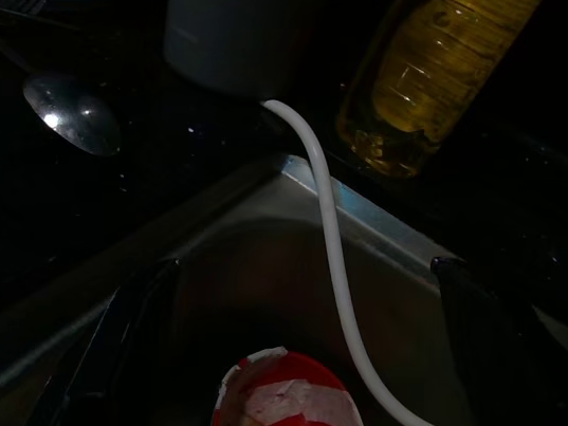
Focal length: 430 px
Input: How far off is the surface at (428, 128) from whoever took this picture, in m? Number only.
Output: 0.302
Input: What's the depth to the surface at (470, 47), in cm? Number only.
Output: 27.4
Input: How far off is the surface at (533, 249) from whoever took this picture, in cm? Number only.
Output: 30.5
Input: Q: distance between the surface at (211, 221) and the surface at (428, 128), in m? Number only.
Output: 0.166
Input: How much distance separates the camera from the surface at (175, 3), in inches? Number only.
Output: 11.5
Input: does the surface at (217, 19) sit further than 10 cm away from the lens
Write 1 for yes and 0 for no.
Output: 1
